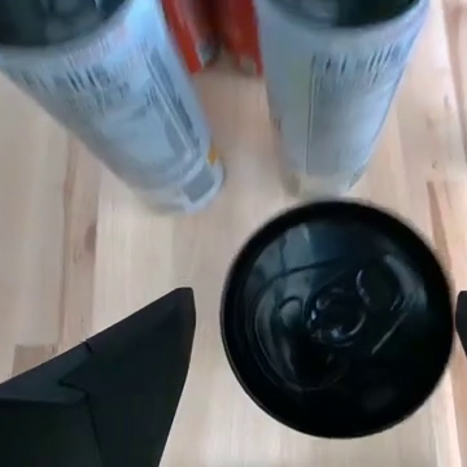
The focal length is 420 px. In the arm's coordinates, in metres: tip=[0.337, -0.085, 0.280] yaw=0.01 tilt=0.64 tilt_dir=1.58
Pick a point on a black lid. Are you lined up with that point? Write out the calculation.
Black lid: at (336, 328)
Going straight down, the gripper lands at: (338, 304)
Error right in the picture ~ -0.001 m
Error up in the picture ~ -0.006 m
Picture right, in the arm's axes = (cos(yaw), sin(yaw)) = (cos(0.01), sin(0.01)) = (1.000, 0.010)
Picture up, in the arm's axes = (-sin(yaw), cos(yaw)) = (-0.010, 1.000)
Move = error right * picture right + error up * picture up = -0.001 * (1.000, 0.010) + (-0.006) * (-0.010, 1.000) = (-0.001, -0.006) m
Goal = tip + move = (0.337, -0.085) + (-0.001, -0.006) = (0.336, -0.091) m
Distance to move = sqrt((-0.001)**2 + (-0.006)**2) = 0.006 m
Lined up (within 0.02 m)? 0.006 < 0.02, so yes
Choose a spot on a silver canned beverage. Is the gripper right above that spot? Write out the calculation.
Silver canned beverage: at (336, 43)
Going straight down, the gripper lands at: (338, 304)
Error right in the picture ~ 0.001 m
Error up in the picture ~ 0.073 m
Picture right, in the arm's axes = (cos(yaw), sin(yaw)) = (cos(0.01), sin(0.01)) = (1.000, 0.010)
Picture up, in the arm's axes = (-sin(yaw), cos(yaw)) = (-0.010, 1.000)
Move = error right * picture right + error up * picture up = 0.001 * (1.000, 0.010) + 0.073 * (-0.010, 1.000) = (0.000, 0.073) m
Goal = tip + move = (0.337, -0.085) + (0.000, 0.073) = (0.337, -0.012) m
Distance to move = sqrt(0.000**2 + 0.073**2) = 0.073 m
Lined up (within 0.02 m)? 0.073 >= 0.02, so no
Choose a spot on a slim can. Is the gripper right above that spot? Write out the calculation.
Slim can: at (190, 23)
Going straight down, the gripper lands at: (338, 304)
Error right in the picture ~ -0.073 m
Error up in the picture ~ 0.171 m
Picture right, in the arm's axes = (cos(yaw), sin(yaw)) = (cos(0.01), sin(0.01)) = (1.000, 0.010)
Picture up, in the arm's axes = (-sin(yaw), cos(yaw)) = (-0.010, 1.000)
Move = error right * picture right + error up * picture up = -0.073 * (1.000, 0.010) + 0.171 * (-0.010, 1.000) = (-0.075, 0.170) m
Goal = tip + move = (0.337, -0.085) + (-0.075, 0.170) = (0.262, 0.085) m
Distance to move = sqrt((-0.075)**2 + 0.170**2) = 0.186 m
Lined up (within 0.02 m)? 0.186 >= 0.02, so no
